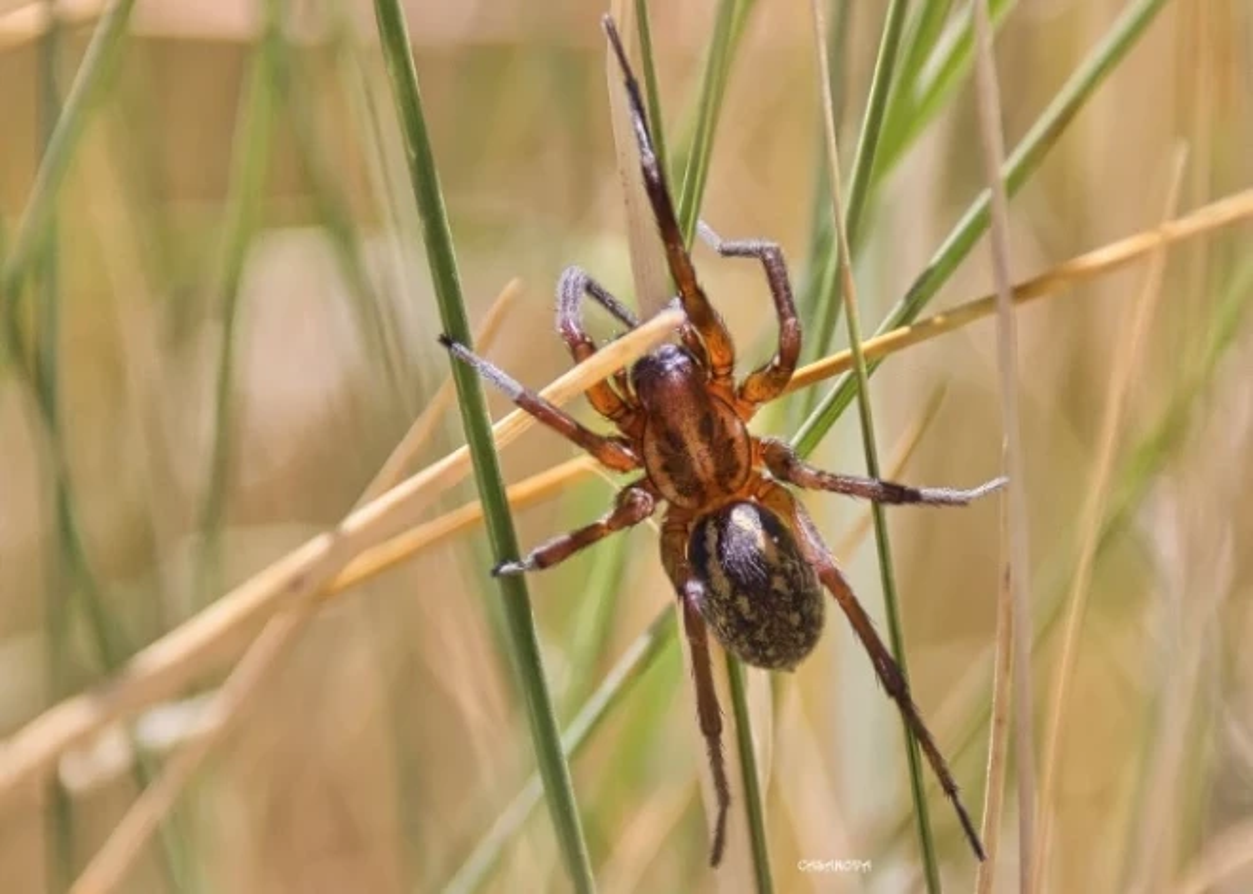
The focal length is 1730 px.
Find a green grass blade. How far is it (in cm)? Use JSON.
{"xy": [232, 281], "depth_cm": 6.6}
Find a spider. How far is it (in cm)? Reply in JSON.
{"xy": [714, 477], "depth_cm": 7.3}
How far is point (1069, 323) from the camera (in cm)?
9.5
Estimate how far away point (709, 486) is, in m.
0.07
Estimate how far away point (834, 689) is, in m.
0.09
